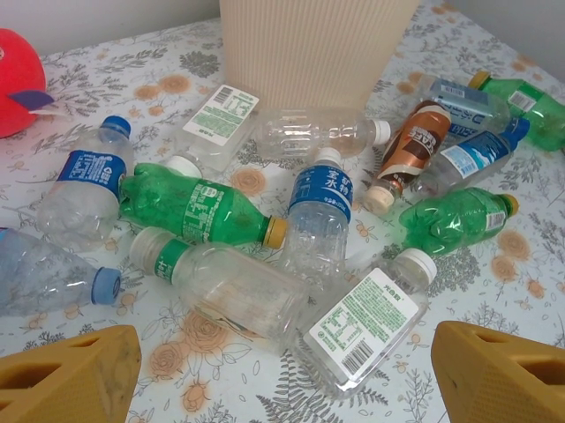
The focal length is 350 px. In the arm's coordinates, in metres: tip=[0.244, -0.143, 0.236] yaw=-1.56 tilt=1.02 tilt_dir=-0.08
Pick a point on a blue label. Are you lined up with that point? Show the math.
Blue label: pixel (324, 184)
Going straight down, the gripper lands at: (249, 403)
Offset right in the picture ≈ 0.064 m
Offset up in the picture ≈ 0.186 m
Picture right, in the arm's axes = (cos(yaw), sin(yaw)) = (cos(-1.56), sin(-1.56)) = (0.011, -1.000)
Picture up, in the arm's axes = (-sin(yaw), cos(yaw)) = (1.000, 0.011)
Move = offset right * picture right + offset up * picture up = 0.064 * (0.011, -1.000) + 0.186 * (1.000, 0.011) = (0.187, -0.062) m
New position = tip + move = (0.244, -0.143) + (0.187, -0.062) = (0.431, -0.205) m
Distance to move = sqrt(0.187^2 + (-0.062)^2) = 0.197 m
Lined up (within 0.02 m)? 0.197 >= 0.02, so no
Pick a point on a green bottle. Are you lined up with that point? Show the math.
Green bottle: pixel (468, 216)
Going straight down, the gripper lands at: (249, 403)
Offset right in the picture ≈ 0.213 m
Offset up in the picture ≈ 0.164 m
Picture right, in the arm's axes = (cos(yaw), sin(yaw)) = (cos(-1.56), sin(-1.56)) = (0.011, -1.000)
Picture up, in the arm's axes = (-sin(yaw), cos(yaw)) = (1.000, 0.011)
Move = offset right * picture right + offset up * picture up = 0.213 * (0.011, -1.000) + 0.164 * (1.000, 0.011) = (0.166, -0.211) m
New position = tip + move = (0.244, -0.143) + (0.166, -0.211) = (0.410, -0.354) m
Distance to move = sqrt(0.166^2 + (-0.211)^2) = 0.268 m
Lined up (within 0.02 m)? 0.268 >= 0.02, so no
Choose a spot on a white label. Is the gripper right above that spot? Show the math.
White label: pixel (228, 107)
Going straight down, the gripper lands at: (249, 403)
Offset right in the picture ≈ -0.040 m
Offset up in the picture ≈ 0.307 m
Picture right, in the arm's axes = (cos(yaw), sin(yaw)) = (cos(-1.56), sin(-1.56)) = (0.011, -1.000)
Picture up, in the arm's axes = (-sin(yaw), cos(yaw)) = (1.000, 0.011)
Move = offset right * picture right + offset up * picture up = -0.040 * (0.011, -1.000) + 0.307 * (1.000, 0.011) = (0.307, 0.043) m
New position = tip + move = (0.244, -0.143) + (0.307, 0.043) = (0.551, -0.100) m
Distance to move = sqrt(0.307^2 + 0.043^2) = 0.310 m
Lined up (within 0.02 m)? 0.310 >= 0.02, so no
